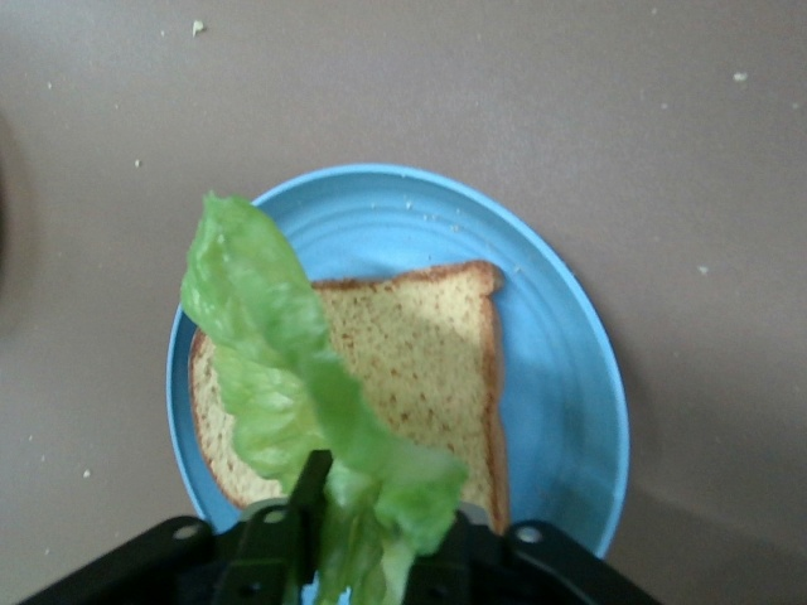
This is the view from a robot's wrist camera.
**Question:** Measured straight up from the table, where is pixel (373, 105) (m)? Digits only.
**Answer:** 0.000

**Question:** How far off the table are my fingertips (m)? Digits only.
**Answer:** 0.051

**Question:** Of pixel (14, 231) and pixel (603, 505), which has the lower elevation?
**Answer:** pixel (14, 231)

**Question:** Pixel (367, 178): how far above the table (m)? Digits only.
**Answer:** 0.027

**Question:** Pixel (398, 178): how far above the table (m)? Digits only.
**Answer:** 0.026

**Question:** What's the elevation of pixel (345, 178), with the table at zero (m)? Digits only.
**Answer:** 0.027

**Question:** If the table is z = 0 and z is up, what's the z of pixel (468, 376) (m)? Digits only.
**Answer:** 0.026

